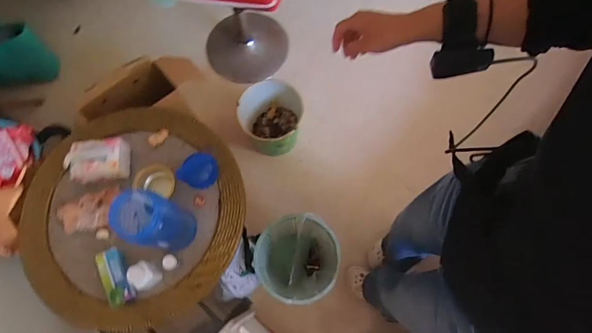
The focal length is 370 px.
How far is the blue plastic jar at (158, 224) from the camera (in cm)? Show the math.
Edges: (108, 211), (197, 227)
Actual size ~ 19.1 cm
Apparent size = sqrt((197 - 108)**2 + (227 - 211)**2) = 90 px
Depth = focal length * actual size / apparent size = 370 * 19.1 / 90 = 78.5 cm
